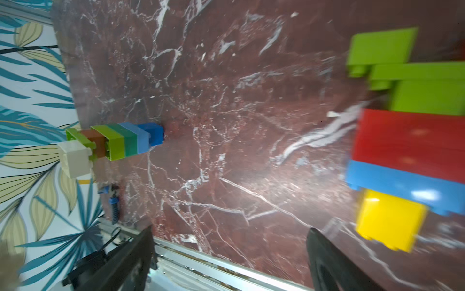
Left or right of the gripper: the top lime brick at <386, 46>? right
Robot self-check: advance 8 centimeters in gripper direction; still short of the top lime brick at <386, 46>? no
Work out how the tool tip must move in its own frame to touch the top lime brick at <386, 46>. right by 10.7 centimeters; up by 9.3 centimeters; forward by 6.5 centimeters
